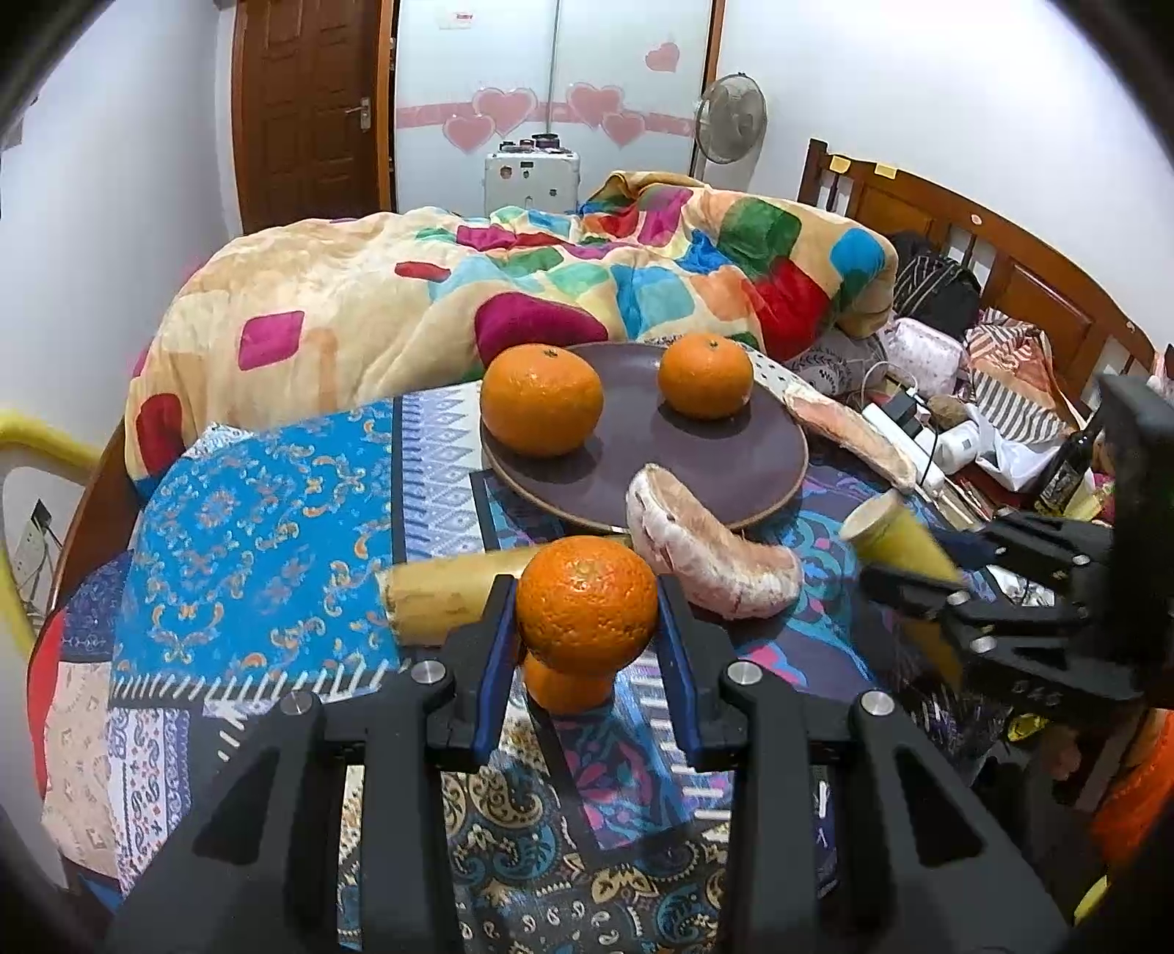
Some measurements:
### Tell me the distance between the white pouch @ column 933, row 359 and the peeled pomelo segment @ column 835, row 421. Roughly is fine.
about 30 in

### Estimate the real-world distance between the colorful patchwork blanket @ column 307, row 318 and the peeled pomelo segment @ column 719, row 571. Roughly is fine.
about 21 in

